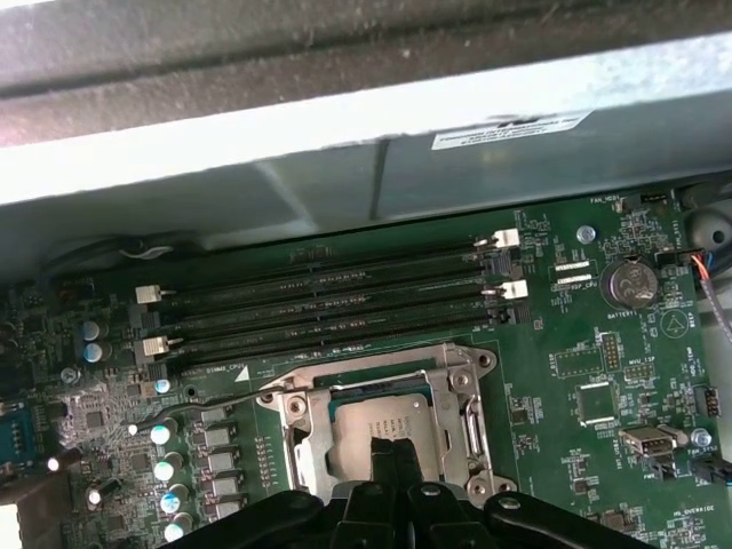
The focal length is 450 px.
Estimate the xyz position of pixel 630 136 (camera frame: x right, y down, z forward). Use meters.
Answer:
(0.065, -0.035, 0.110)

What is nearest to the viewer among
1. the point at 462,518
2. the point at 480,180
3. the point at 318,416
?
the point at 462,518

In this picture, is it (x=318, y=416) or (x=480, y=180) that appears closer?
(x=480, y=180)

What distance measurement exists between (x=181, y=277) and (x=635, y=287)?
7.58 inches

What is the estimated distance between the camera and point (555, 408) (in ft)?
0.64

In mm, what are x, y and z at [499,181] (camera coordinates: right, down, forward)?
(43, -32, 146)

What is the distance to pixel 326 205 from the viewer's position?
0.13m

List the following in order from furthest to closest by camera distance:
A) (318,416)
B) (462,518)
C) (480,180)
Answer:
(318,416), (480,180), (462,518)

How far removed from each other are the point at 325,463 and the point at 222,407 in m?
0.05

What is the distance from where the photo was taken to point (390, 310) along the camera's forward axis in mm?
191

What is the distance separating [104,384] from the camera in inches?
7.57

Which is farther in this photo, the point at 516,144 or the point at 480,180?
the point at 480,180

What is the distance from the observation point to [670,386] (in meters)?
0.20

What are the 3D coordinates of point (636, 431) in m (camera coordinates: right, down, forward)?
(0.115, 0.064, 0.190)

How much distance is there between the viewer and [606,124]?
0.309 feet

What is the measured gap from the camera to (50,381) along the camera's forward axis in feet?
0.63

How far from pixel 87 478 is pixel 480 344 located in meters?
0.18

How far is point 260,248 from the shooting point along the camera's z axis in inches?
7.62

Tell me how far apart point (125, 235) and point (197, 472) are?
10.5 cm

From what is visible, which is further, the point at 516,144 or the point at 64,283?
the point at 64,283

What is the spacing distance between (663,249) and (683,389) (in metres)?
0.06

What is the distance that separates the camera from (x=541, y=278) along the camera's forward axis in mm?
195
